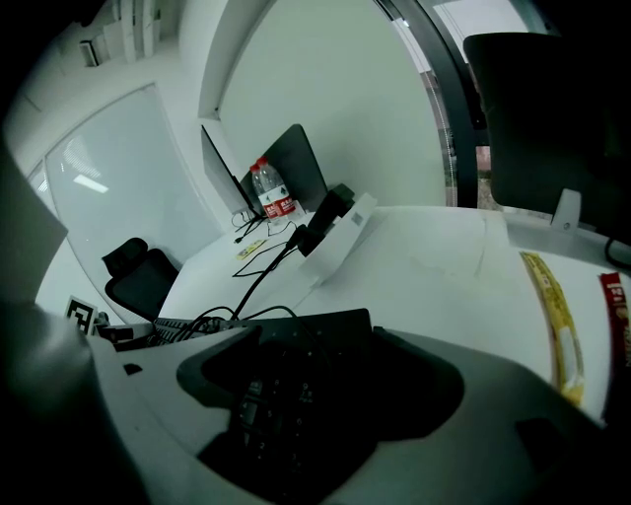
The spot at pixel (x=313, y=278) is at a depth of 16.1 cm.
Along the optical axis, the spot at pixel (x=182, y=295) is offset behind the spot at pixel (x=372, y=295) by 20.6 cm.
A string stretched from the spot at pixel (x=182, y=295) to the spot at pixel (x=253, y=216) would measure 60.5 cm.
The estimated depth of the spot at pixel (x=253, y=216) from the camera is 83.4 cm.
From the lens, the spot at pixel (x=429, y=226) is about 18.1 cm away.
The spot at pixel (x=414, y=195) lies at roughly 38.7 cm from the camera.
